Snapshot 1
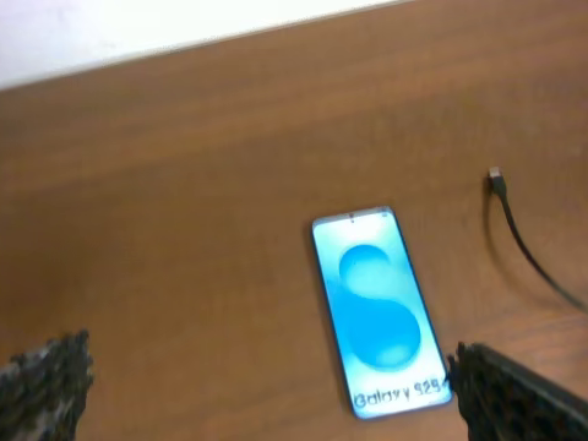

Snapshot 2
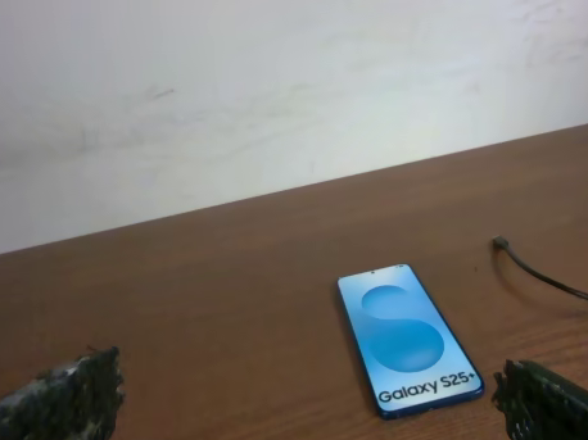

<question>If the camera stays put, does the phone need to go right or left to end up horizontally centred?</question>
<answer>left</answer>
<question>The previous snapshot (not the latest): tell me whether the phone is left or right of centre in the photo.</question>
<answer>right</answer>
